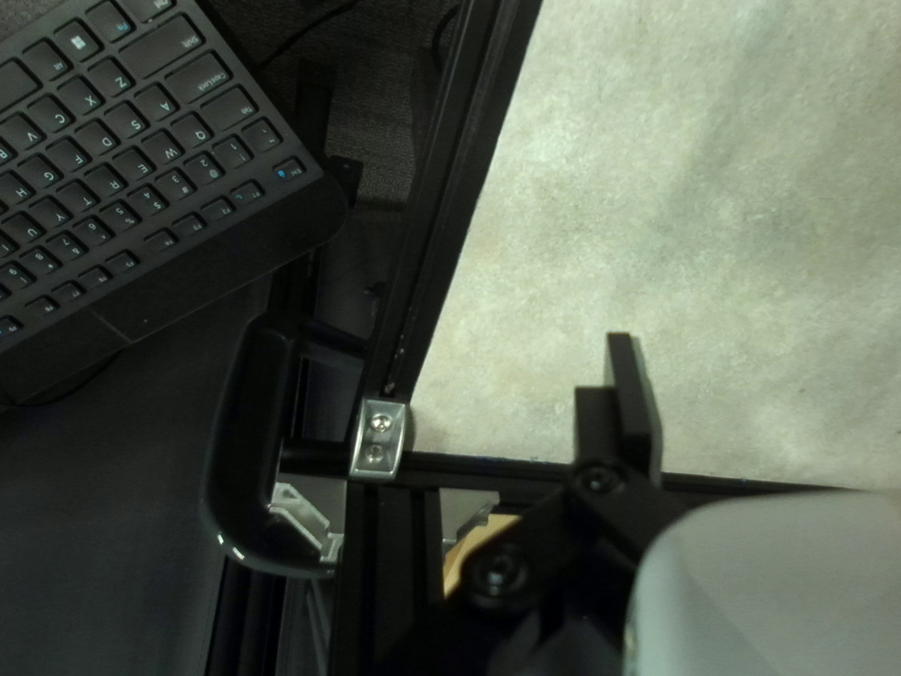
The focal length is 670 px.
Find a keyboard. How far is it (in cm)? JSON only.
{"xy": [127, 151], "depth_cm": 35.1}
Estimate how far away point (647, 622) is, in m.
0.072
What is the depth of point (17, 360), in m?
0.430
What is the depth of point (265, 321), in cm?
39.8
